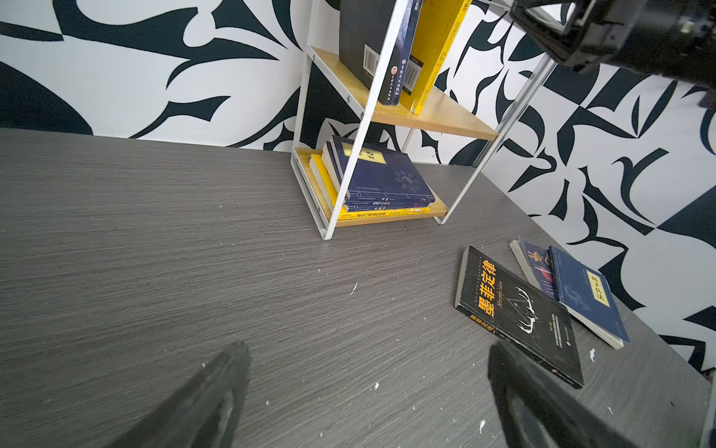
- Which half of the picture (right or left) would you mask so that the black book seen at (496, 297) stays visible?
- Left
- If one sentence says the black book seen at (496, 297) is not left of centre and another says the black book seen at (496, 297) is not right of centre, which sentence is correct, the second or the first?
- The first
